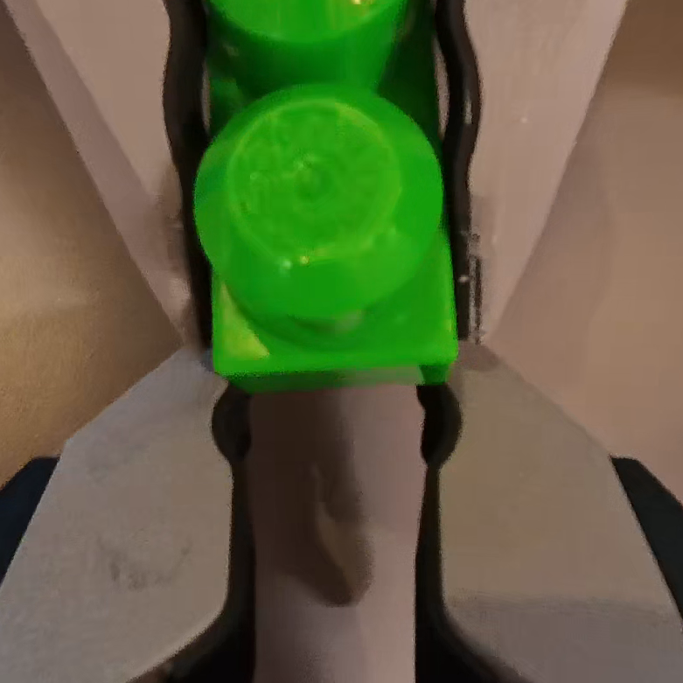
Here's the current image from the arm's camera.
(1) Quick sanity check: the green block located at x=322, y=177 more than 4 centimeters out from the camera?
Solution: yes
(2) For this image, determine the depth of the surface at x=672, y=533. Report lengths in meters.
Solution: Around 0.081 meters.
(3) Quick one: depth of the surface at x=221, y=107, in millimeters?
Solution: 96 millimeters.
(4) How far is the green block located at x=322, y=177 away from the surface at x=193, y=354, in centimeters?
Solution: About 4.9 centimeters, straight-line.
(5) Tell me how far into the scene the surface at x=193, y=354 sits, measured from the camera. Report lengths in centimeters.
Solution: 11.5 centimeters.
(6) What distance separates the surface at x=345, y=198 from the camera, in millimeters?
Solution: Roughly 76 millimeters from the viewpoint.
